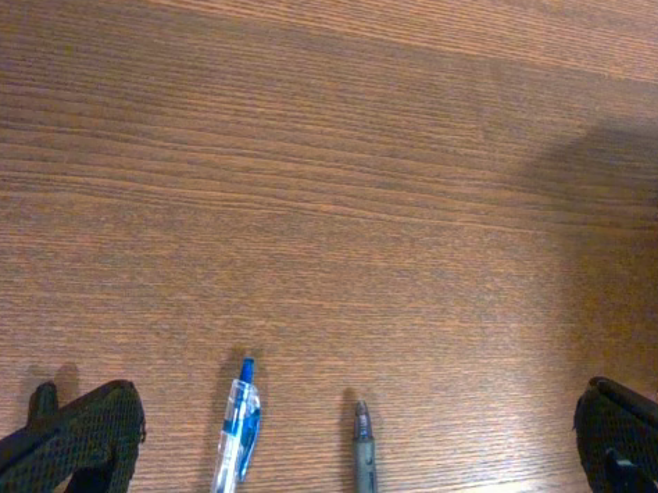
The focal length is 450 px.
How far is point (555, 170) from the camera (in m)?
0.27
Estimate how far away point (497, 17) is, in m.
0.27
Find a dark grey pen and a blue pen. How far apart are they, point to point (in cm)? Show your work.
Dark grey pen: pixel (363, 439), depth ≈ 21.8 cm
Blue pen: pixel (240, 431), depth ≈ 20.4 cm
Difference in the image plane ≈ 5.6 cm
Depth difference = 21.8 - 20.4 = 1.4 cm
Total distance = sqrt(difference in the image plane^2 + depth difference^2) = sqrt(5.6^2 + 1.4^2) = 5.8 cm
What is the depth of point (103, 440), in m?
0.08
